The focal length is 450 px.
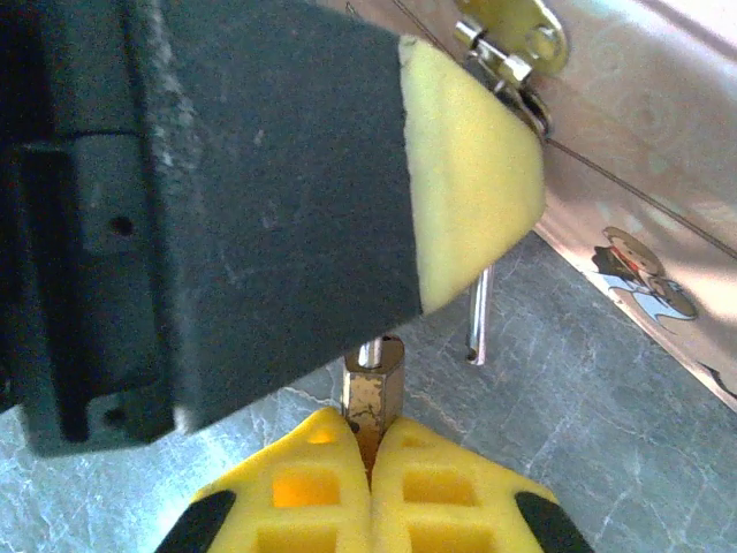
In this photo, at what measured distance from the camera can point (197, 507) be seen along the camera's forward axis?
6.0 centimetres

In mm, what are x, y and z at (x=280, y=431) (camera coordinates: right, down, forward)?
(-28, 47, 134)

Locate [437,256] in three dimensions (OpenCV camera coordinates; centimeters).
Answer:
(0.8, -0.2, 5.7)

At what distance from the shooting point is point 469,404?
0.125 metres

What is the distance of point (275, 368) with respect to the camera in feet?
0.152

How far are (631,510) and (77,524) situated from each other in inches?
6.35

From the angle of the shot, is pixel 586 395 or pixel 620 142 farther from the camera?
pixel 586 395

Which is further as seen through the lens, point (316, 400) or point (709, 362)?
point (316, 400)

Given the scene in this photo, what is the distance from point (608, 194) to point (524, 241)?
0.051 meters

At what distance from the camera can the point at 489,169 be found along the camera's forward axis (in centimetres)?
6.2

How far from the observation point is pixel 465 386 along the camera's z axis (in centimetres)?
12.6

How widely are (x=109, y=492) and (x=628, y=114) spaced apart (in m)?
0.169

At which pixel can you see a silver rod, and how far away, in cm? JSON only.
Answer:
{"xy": [477, 309], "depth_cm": 10.1}

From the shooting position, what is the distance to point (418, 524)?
5.8cm

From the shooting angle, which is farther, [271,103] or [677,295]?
[677,295]

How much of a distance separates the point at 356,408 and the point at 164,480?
0.088 metres

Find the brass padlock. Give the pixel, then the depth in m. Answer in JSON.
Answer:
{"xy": [374, 394], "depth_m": 0.086}

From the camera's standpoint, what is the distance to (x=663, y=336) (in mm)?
113

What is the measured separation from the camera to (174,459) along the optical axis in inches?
5.46
